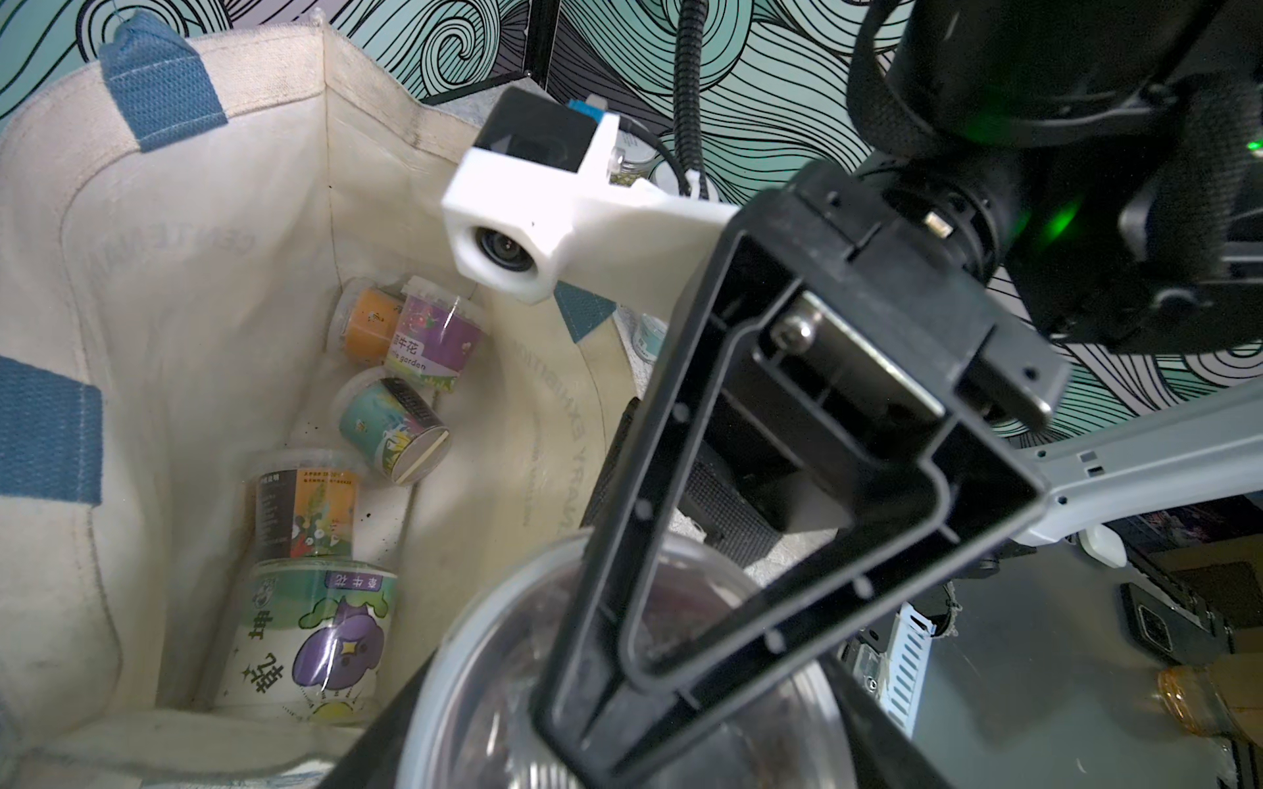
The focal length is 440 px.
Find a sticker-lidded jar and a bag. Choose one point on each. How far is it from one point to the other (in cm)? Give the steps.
Sticker-lidded jar: pixel (441, 330), depth: about 35.7 cm
Bag: pixel (230, 171), depth: about 22.6 cm
Difference in the image plane: about 7.8 cm
Depth difference = 35.7 - 22.6 = 13.1 cm
Distance = sqrt(difference in the image plane^2 + depth difference^2) = sqrt(7.8^2 + 13.1^2) = 15.2 cm
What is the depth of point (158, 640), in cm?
15.7
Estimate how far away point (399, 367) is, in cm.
36.5
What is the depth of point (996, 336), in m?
0.079
